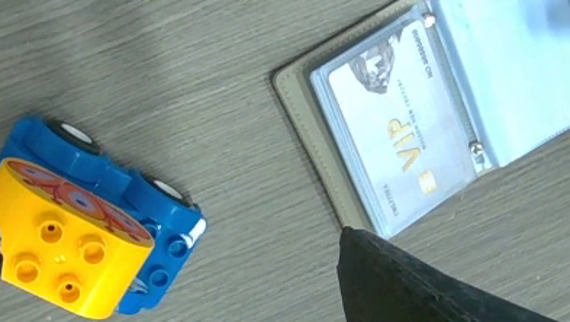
viewer distance to the surface at (26, 187):
20 centimetres.
d(the surface at (512, 106), the surface at (26, 187)):
24 centimetres.
depth reading for the surface at (512, 106):
33 centimetres.
the surface at (327, 319) depth estimate:
34 centimetres.
the surface at (327, 319)–the surface at (200, 219) distance:
10 centimetres.
the surface at (379, 308) depth (from camera):
12 centimetres.
greater camera distance (the surface at (495, 108), the surface at (200, 219)):
The surface at (495, 108).
estimated depth of the surface at (506, 65):
32 centimetres.
